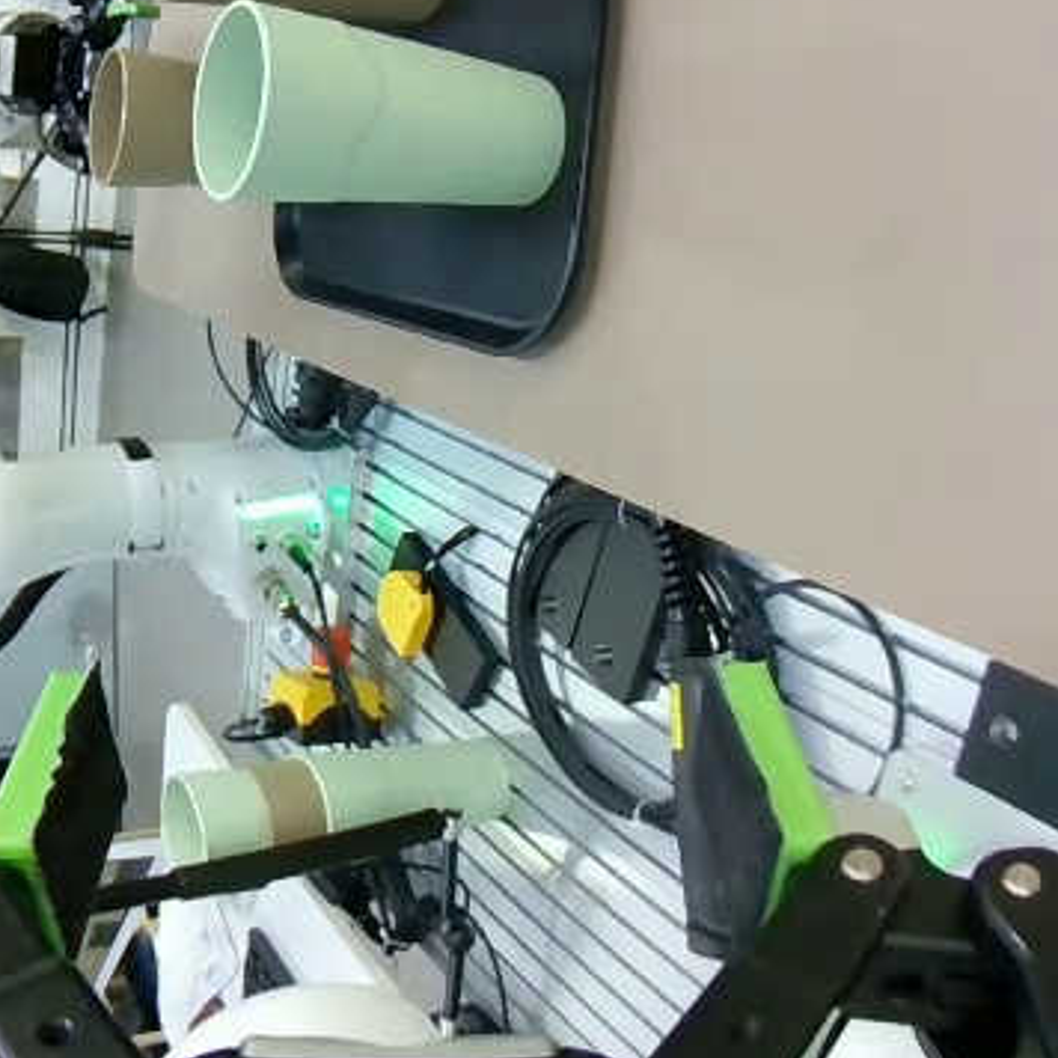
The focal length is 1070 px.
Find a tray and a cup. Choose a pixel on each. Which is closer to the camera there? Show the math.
Tray: at (482, 280), depth ≈ 55.8 cm
Cup: at (319, 111), depth ≈ 42.3 cm
Comparison: 42.3 < 55.8
Closer: cup
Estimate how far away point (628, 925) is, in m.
0.65
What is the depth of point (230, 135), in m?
0.48
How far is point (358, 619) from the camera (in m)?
0.96
